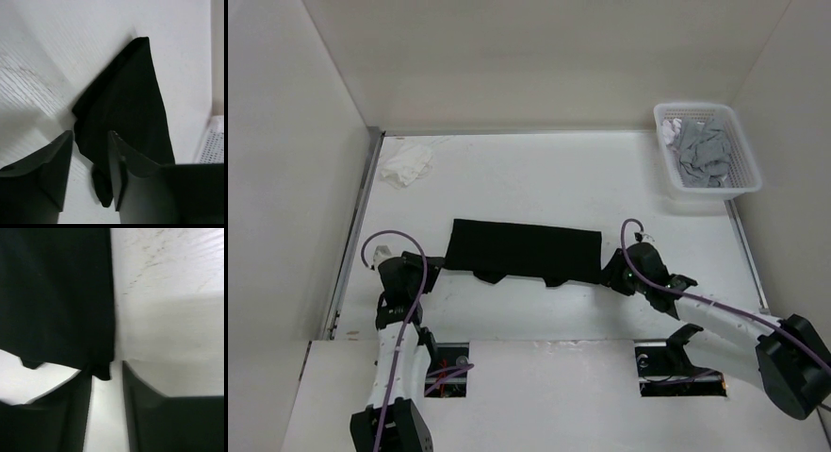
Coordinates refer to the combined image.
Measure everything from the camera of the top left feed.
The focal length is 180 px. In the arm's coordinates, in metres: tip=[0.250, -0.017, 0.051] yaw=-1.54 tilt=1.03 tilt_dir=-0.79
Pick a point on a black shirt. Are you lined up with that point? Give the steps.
Black shirt: at (136, 107)
Spot straight below the gripper: (57, 125)
Offset right in the image ≈ 0.128 m
Offset up in the image ≈ -0.003 m
Image right, in the arm's axes = (cos(yaw), sin(yaw)) = (cos(-1.54), sin(-1.54)) = (0.031, -1.000)
Image up, in the arm's axes = (-sin(yaw), cos(yaw)) = (1.000, 0.031)
Move = offset right × image right + offset up × image up = 0.128 × (0.031, -1.000) + (-0.003) × (1.000, 0.031) = (0.001, -0.128) m
Goal = tip + move = (0.250, -0.017) + (0.001, -0.128) = (0.251, -0.145) m
Length of the move = √(0.001² + (-0.128)²) = 0.128 m
Lined up (within 0.02 m)? 0.128 ≥ 0.02, so no
